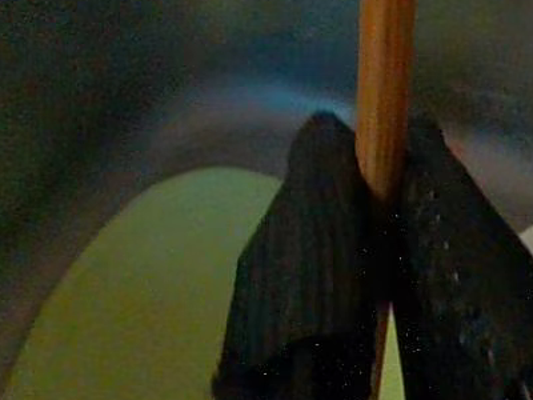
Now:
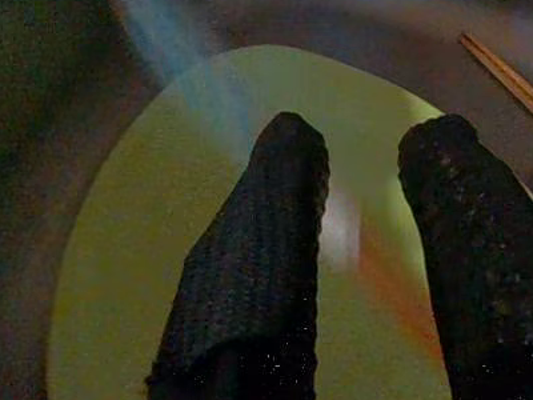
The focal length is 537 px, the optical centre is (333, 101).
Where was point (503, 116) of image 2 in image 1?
hidden
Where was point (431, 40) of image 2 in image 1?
hidden
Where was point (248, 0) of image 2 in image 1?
[202, 125]
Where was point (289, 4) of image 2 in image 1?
[241, 127]
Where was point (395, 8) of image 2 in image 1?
hidden
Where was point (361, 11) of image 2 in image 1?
hidden
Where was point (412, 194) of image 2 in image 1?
on the gripper
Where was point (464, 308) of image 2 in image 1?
on the gripper
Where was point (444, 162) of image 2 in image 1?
on the gripper
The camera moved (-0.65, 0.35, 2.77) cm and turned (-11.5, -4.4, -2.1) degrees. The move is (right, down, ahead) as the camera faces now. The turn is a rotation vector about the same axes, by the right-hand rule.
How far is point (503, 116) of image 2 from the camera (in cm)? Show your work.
In image 1: hidden, so can't triangulate
Estimated depth ~ 33.1 cm
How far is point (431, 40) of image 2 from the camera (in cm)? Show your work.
In image 1: hidden, so can't triangulate
Estimated depth ~ 35.6 cm
